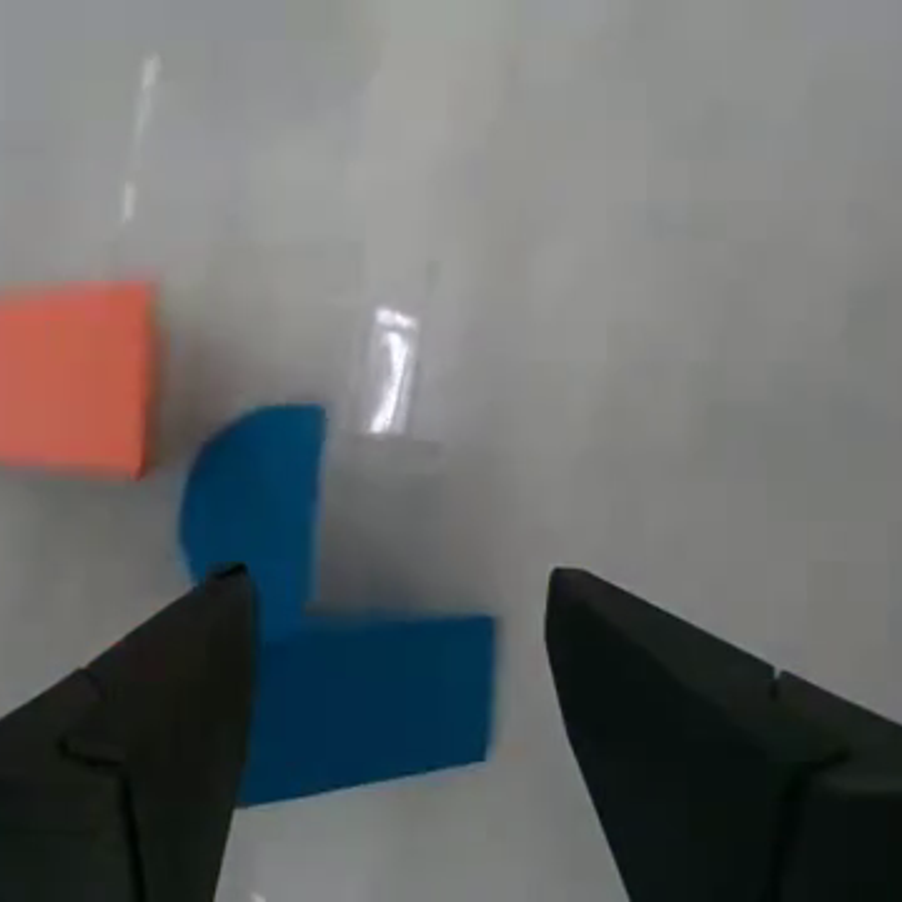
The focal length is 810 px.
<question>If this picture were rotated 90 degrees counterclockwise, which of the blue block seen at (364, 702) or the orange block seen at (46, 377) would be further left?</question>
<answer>the orange block</answer>
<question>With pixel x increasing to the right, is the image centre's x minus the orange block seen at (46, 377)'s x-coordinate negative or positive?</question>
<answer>positive</answer>
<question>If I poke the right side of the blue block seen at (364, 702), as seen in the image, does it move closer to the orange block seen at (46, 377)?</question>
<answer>yes</answer>
